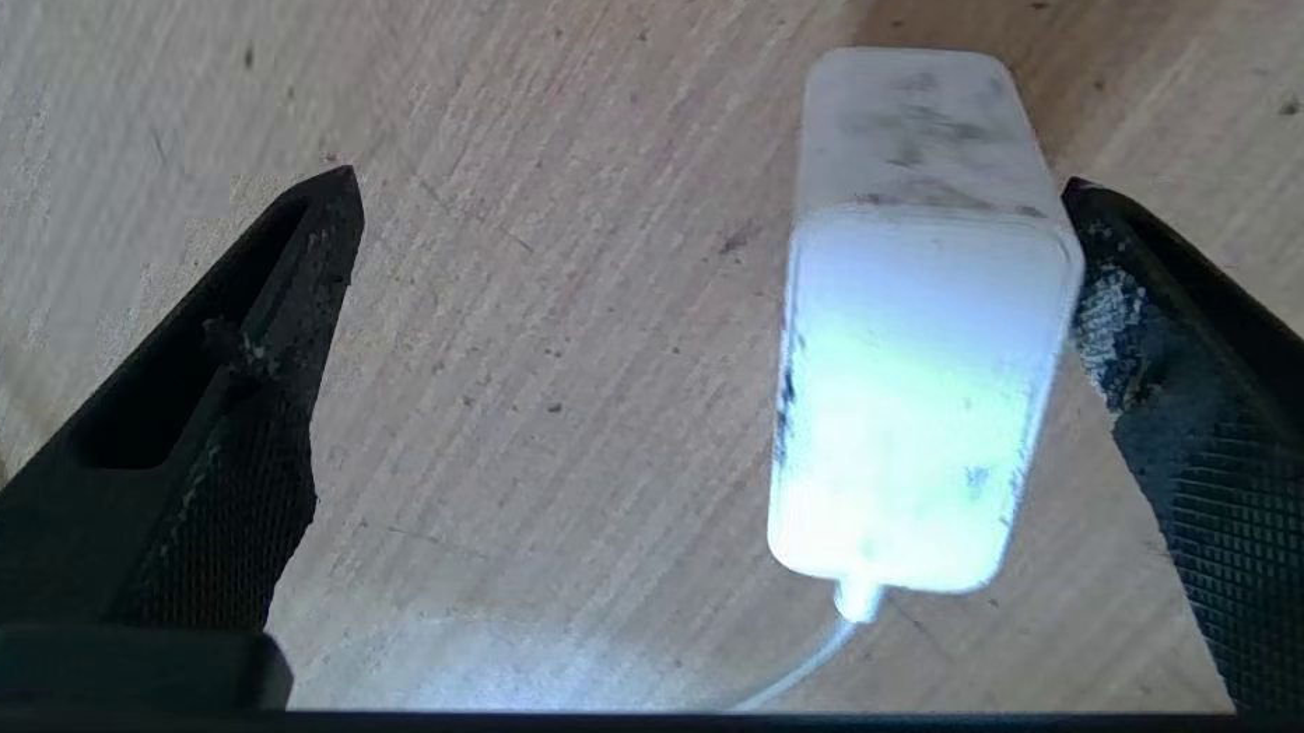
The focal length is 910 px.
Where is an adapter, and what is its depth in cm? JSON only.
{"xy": [919, 385], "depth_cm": 9.6}
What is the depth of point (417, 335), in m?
0.159
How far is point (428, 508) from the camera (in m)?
0.170
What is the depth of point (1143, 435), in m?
0.095
